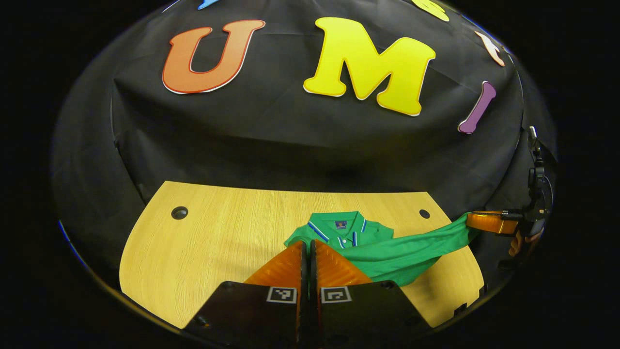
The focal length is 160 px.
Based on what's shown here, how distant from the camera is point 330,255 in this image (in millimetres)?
105

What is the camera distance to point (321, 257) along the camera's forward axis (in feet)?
0.33

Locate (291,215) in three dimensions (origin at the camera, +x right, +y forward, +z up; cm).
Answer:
(-4.8, 40.6, -12.2)

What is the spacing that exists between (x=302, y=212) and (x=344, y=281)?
13.99 inches

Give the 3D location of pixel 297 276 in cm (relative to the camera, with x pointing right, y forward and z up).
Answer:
(-0.7, 7.6, -6.9)

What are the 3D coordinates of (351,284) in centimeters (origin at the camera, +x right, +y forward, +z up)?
(2.4, 6.5, -7.0)

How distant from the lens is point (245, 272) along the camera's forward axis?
245mm

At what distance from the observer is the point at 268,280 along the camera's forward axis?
0.07 metres

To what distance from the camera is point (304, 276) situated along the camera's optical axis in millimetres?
77

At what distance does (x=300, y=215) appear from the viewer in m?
0.41

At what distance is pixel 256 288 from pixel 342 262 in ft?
0.20

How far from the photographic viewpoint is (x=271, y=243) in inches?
12.64

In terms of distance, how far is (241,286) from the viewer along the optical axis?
0.188ft

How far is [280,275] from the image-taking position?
76 millimetres
